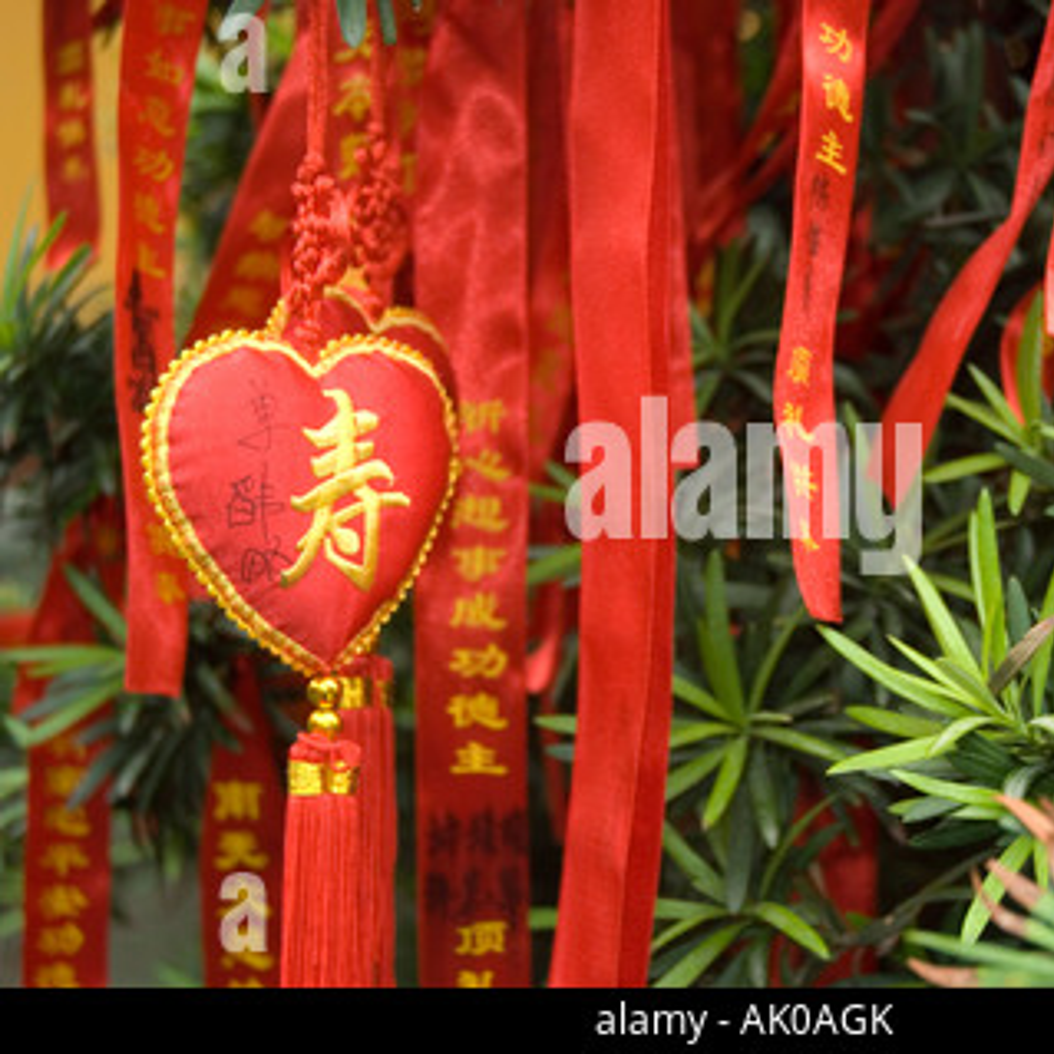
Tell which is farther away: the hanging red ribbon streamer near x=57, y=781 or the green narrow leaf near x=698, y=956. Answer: hanging red ribbon streamer
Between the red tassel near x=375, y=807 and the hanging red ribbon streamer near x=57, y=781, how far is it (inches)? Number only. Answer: 7.0
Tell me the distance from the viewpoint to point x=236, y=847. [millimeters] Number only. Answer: 767
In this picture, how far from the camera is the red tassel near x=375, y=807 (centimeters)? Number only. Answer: 65.7
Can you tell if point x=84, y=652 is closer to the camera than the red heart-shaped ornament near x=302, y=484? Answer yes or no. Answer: no
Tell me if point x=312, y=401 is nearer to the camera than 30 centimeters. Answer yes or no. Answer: no
